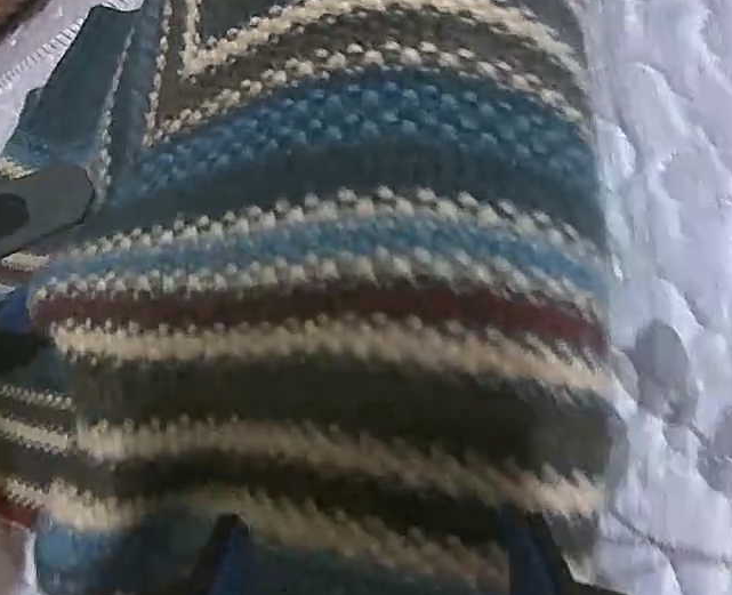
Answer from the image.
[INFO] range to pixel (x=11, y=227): 16.5 centimeters
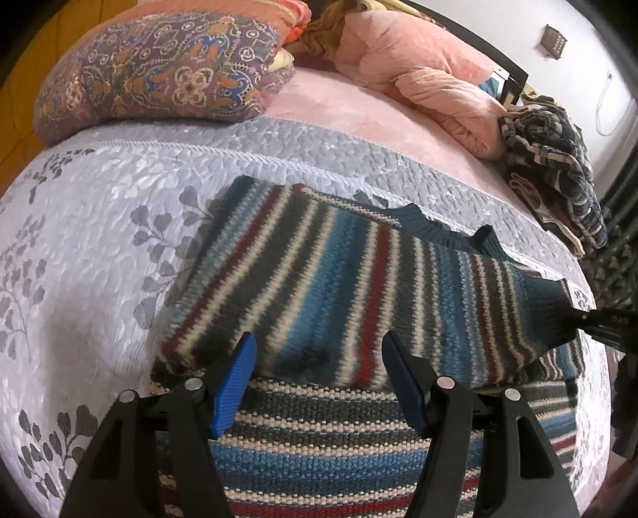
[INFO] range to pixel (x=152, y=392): 11.5 centimeters
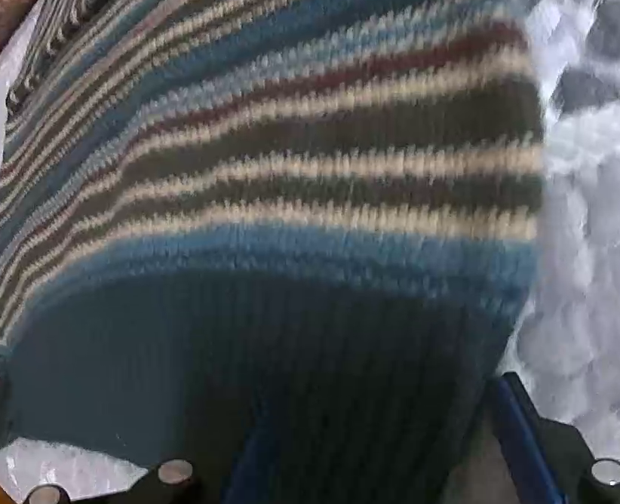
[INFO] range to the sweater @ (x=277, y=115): 17.9 centimeters
